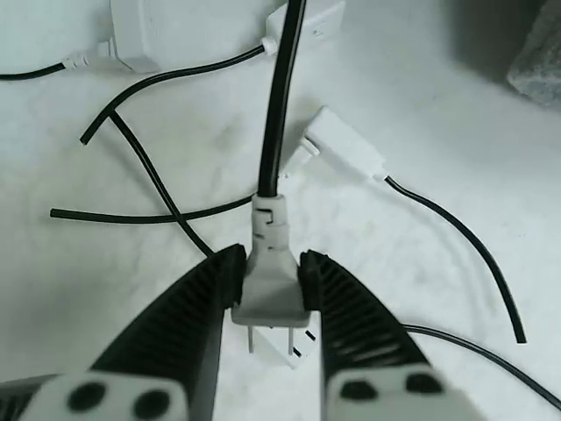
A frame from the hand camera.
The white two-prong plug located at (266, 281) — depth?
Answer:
about 12 cm
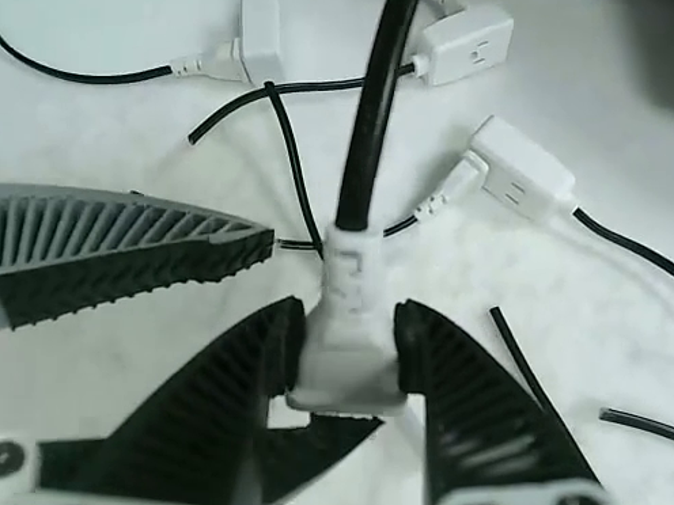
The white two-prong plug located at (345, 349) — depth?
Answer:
about 12 cm
